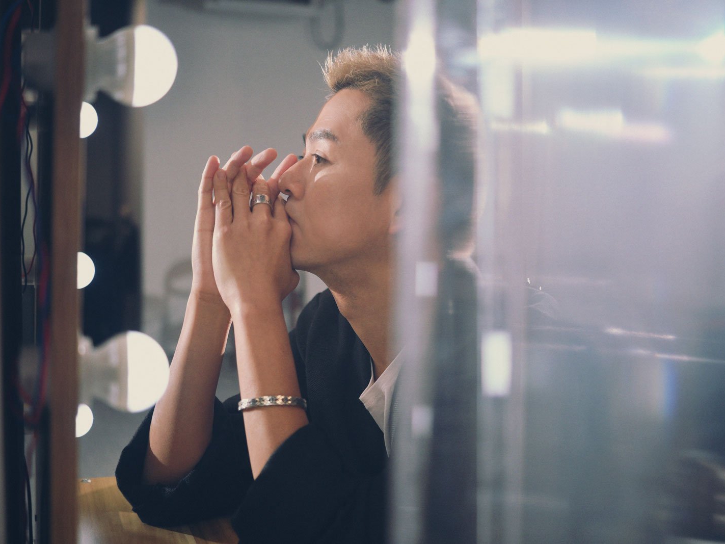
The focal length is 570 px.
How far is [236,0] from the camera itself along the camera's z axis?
885 millimetres

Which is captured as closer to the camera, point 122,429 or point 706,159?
point 706,159

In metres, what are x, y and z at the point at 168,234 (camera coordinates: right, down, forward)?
(-0.31, -0.06, 0.90)

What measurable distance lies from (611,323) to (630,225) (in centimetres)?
9

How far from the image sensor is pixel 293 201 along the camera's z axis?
0.91 m

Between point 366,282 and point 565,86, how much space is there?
53 cm

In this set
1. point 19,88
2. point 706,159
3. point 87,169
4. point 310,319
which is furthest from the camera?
point 310,319

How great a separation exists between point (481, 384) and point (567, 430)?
0.28ft

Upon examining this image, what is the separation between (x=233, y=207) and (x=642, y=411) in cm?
63

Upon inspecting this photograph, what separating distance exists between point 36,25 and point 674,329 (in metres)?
0.79

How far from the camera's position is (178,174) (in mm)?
901

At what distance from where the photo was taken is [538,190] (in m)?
0.52

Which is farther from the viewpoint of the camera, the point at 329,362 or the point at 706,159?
the point at 329,362

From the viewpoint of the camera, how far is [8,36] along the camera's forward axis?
70 cm

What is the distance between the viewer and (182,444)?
0.86 meters

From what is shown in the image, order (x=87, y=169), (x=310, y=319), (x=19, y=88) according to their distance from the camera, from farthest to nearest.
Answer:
(x=310, y=319), (x=87, y=169), (x=19, y=88)

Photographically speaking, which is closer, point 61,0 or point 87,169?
point 61,0

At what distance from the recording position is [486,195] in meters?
0.53

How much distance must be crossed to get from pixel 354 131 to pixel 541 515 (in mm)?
625

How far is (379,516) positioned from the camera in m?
0.70

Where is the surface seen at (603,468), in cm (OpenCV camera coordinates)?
(22, 18, 51)

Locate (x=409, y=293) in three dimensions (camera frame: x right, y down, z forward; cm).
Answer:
(5, 2, 58)

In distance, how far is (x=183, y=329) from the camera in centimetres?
90
